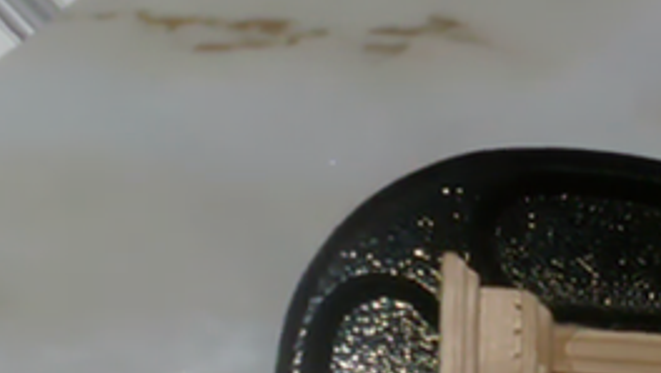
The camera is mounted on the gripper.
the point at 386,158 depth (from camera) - 24.5 cm
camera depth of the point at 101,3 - 25.5 cm
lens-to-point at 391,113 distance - 24.8 cm
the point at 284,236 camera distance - 24.1 cm
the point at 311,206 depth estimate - 24.3 cm
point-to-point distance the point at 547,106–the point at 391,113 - 3.4 cm
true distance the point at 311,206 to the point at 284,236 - 0.9 cm
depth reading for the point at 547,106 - 24.8 cm
